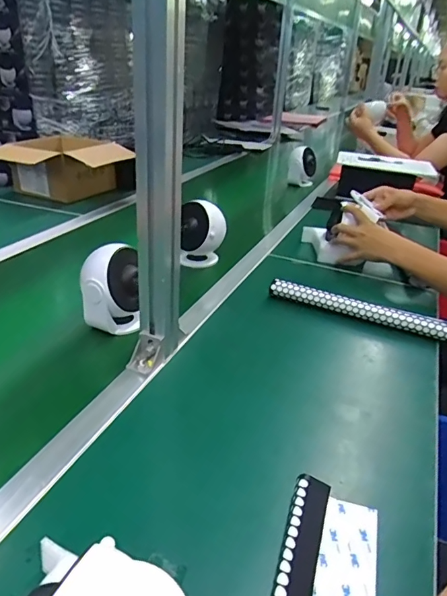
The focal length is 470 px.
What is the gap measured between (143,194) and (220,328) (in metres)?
0.236

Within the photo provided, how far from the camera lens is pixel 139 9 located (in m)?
0.458

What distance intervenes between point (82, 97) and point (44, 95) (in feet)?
0.708

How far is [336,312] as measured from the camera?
2.556 ft

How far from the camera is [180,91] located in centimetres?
49.2

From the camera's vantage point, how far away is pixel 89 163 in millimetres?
1146

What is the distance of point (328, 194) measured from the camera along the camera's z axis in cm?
139.9

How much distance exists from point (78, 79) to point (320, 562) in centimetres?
199.3

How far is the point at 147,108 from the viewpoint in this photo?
49.6 centimetres

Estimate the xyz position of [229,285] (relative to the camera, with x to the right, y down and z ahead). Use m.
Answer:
(0.012, -0.027, 1.008)

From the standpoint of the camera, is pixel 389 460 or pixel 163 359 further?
pixel 163 359

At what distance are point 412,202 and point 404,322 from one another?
0.329 m

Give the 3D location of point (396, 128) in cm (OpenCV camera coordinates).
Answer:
(68.0, -66.6, 184.4)

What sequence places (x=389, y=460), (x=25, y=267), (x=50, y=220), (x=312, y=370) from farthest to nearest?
(x=50, y=220), (x=25, y=267), (x=312, y=370), (x=389, y=460)

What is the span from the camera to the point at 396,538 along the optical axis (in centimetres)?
42.8

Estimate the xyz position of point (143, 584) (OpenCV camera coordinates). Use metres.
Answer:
(-0.044, 0.157, 0.257)

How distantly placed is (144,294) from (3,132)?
1.504 m

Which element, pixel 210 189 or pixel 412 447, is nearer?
pixel 412 447

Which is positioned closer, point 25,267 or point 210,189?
point 25,267

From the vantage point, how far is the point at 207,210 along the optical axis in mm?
891

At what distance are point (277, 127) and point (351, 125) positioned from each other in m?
0.633

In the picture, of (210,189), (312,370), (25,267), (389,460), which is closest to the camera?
(389,460)

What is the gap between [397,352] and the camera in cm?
70.2
